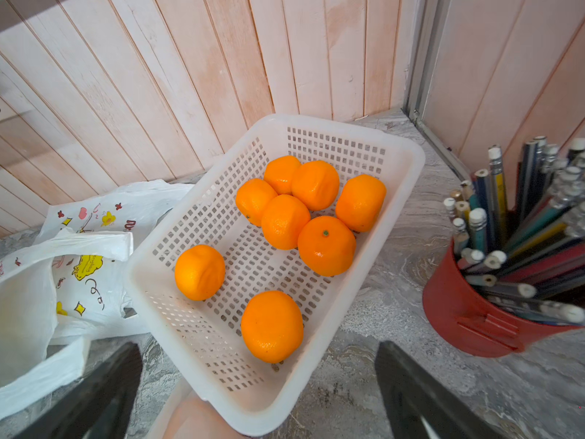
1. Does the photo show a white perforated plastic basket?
yes
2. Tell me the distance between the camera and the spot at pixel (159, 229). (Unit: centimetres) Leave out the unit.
33.3
